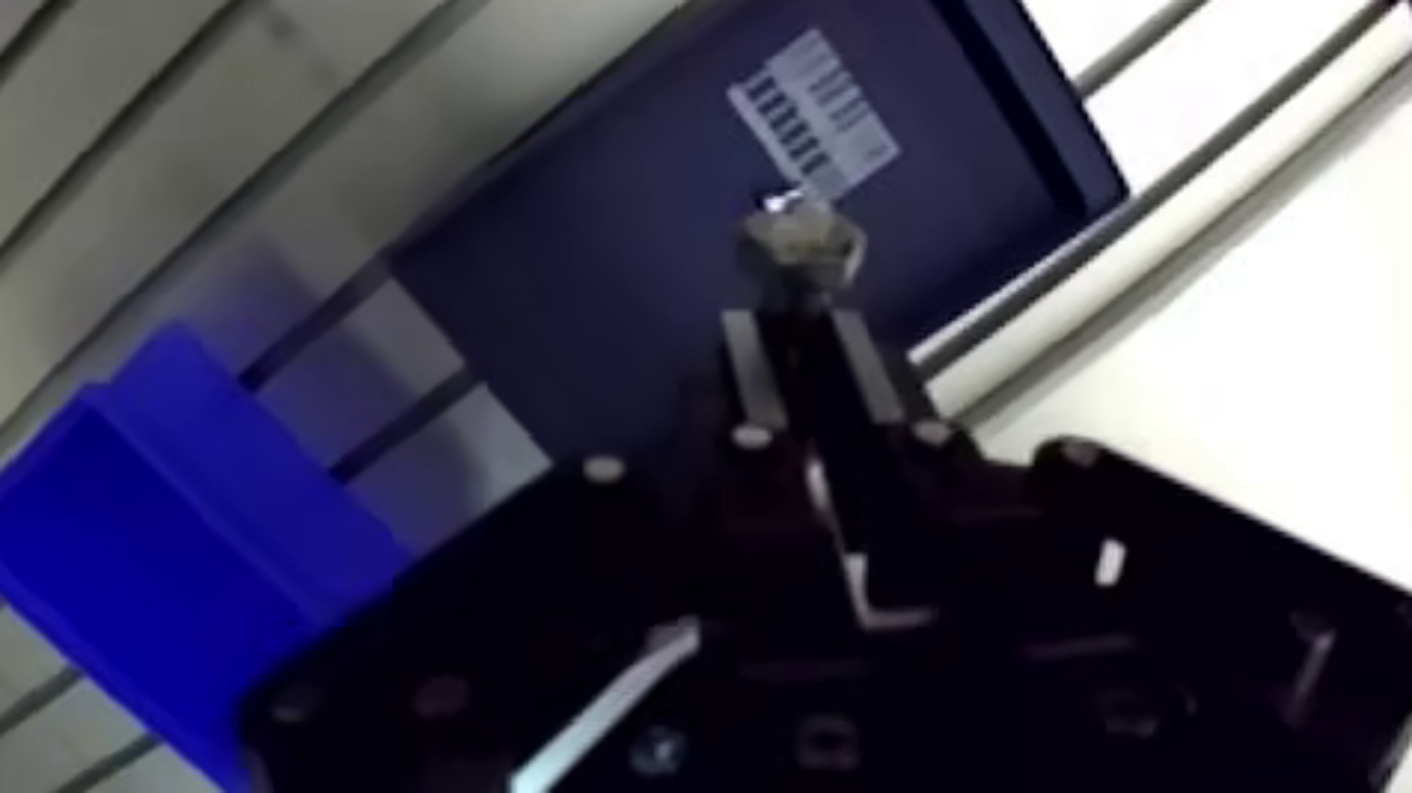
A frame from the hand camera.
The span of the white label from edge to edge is 3.7 cm.
